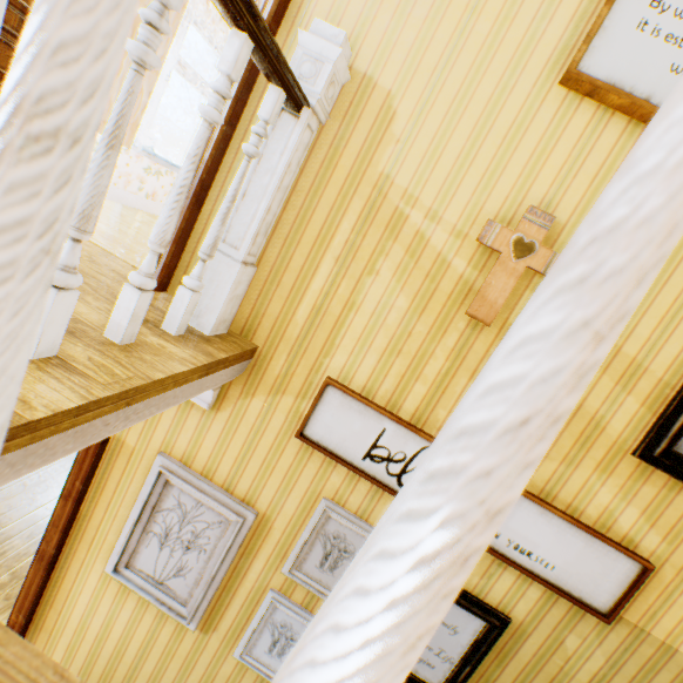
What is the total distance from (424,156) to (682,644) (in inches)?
117

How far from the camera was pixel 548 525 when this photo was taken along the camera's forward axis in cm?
204

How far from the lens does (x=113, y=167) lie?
1.07 metres

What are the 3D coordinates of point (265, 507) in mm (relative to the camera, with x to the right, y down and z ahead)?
(-476, 1052, 2398)

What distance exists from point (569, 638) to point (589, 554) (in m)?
0.55

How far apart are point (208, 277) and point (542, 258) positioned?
1.72 metres

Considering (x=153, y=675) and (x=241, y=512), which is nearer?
(x=241, y=512)

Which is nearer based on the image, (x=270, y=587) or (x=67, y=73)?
(x=67, y=73)

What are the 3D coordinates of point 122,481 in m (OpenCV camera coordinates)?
(-1.48, 0.95, 2.58)

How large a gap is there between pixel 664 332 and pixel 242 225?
2.20m

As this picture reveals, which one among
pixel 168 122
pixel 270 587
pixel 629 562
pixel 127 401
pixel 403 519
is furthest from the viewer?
pixel 168 122

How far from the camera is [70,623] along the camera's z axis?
2.82m

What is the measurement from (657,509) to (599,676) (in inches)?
41.4

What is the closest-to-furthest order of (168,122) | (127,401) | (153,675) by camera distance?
(127,401) → (153,675) → (168,122)

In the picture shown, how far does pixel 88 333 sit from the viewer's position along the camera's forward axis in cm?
144

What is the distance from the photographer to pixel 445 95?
6.28 ft

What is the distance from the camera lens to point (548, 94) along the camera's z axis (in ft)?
5.99

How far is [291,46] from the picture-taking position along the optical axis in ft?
6.66

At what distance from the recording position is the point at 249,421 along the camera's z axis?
2348 mm

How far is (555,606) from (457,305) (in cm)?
180

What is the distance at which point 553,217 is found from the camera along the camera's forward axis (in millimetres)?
1851

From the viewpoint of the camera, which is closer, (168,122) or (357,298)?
(357,298)

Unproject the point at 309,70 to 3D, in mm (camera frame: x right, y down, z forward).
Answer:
(-150, -1271, 1758)
